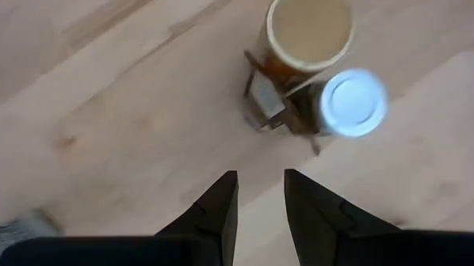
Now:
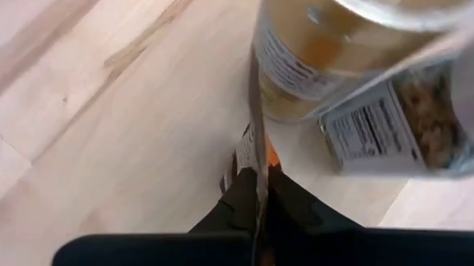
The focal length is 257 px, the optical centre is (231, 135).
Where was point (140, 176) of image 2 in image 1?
[176, 101]
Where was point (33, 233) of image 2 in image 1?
[110, 117]
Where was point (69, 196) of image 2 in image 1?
[133, 102]
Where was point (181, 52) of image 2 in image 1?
[216, 33]
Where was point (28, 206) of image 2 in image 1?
[110, 102]
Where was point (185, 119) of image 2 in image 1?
[209, 74]
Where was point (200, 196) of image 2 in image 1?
[206, 121]
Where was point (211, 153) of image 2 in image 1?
[219, 98]
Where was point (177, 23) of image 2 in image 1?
[218, 13]
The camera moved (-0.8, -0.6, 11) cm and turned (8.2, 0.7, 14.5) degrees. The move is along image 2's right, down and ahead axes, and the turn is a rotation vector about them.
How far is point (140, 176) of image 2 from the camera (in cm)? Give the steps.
Same point in image 1: (176, 101)
Lens distortion: small
Without the rotation = (176, 101) rotated by (-8.2, -0.7, -14.5) degrees = (171, 153)
Shift in x = 171 − 140 = 31 px
Pixels from centre = 171 − 231 = -60 px
Depth = (focal length × move right − pixels from centre × move ahead) / shift = (257 × (-0.8) − (-60) × 11) / 31 = (-205.6 − (-660)) / 31 = 454.4 / 31 = 14.7 cm
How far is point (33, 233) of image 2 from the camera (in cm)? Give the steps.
Same point in image 1: (110, 117)
Lens distortion: small
Without the rotation = (110, 117) rotated by (-8.2, -0.7, -14.5) degrees = (109, 185)
Shift in x = 109 − 33 = 76 px
Pixels from centre = 109 − 231 = -122 px
Depth = (focal length × move right − pixels from centre × move ahead) / shift = (257 × (-0.8) − (-122) × 11) / 76 = (-205.6 − (-1342)) / 76 = 1136.4 / 76 = 15.0 cm
